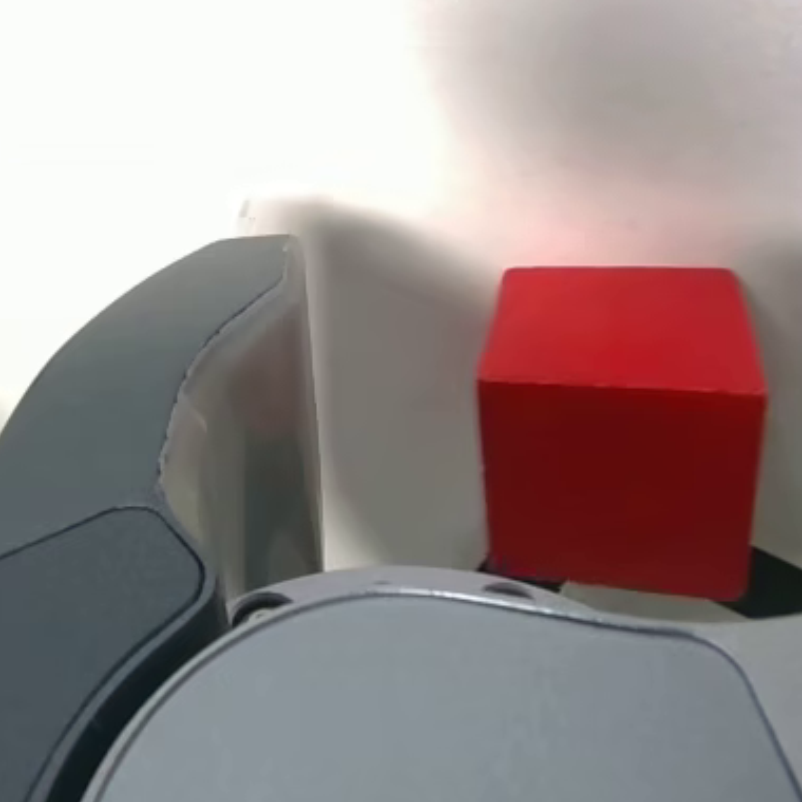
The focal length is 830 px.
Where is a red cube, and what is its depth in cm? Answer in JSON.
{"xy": [621, 425], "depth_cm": 11.6}
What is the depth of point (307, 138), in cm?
15.8
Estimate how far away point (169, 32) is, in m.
0.156
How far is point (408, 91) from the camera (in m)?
0.147
